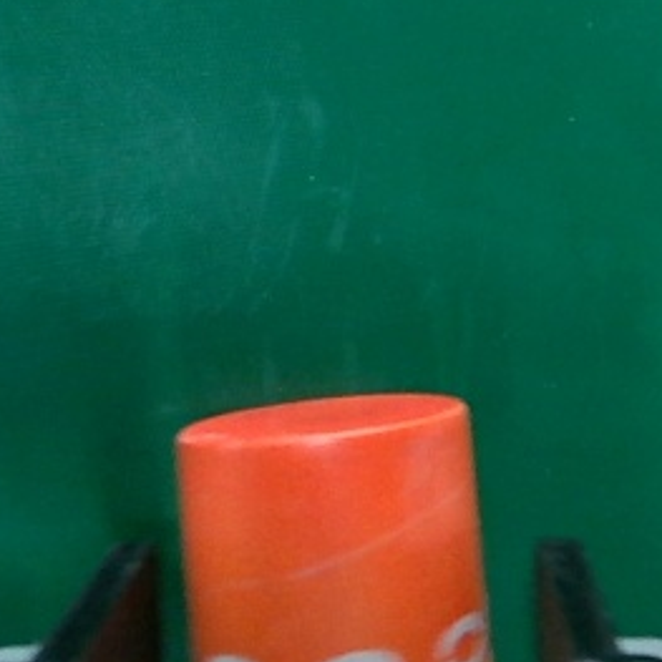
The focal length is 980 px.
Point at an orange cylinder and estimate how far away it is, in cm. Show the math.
Position in the image: (333, 570)
Edge pixels: (190, 618), (486, 598)
Span in the image = √((486 - 190)² + (618 - 598)²) = 297 px
True span ≈ 4.2 cm
Depth = focal length × true span / span in the image = 980 × 4.2 / 297 = 13.9 cm
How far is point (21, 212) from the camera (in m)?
0.166
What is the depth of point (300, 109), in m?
0.179
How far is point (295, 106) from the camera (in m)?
0.179
